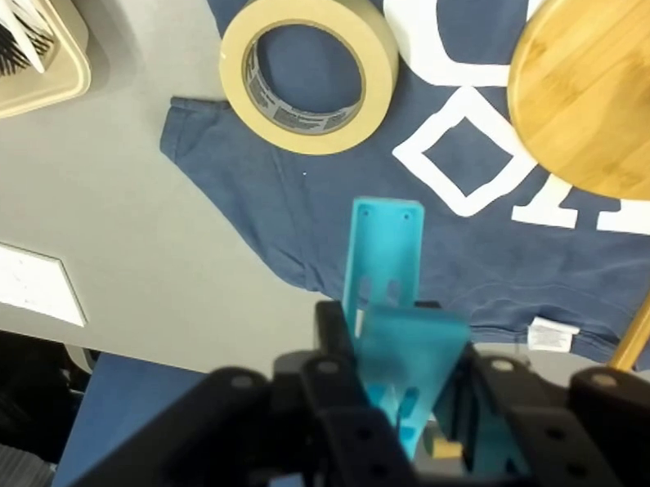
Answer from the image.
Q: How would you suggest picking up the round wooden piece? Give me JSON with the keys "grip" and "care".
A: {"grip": "pinch it by its edge", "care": "lift it gently so the fabric beneath doesn't get dragged along"}
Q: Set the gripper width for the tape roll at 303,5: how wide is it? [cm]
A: 11.1 centimetres.
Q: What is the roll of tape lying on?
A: The roll of tape is lying mostly on a blue shirt with white lettering.
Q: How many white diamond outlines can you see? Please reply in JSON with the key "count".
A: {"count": 1}
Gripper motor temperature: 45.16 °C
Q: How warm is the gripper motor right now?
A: 45.16 °C
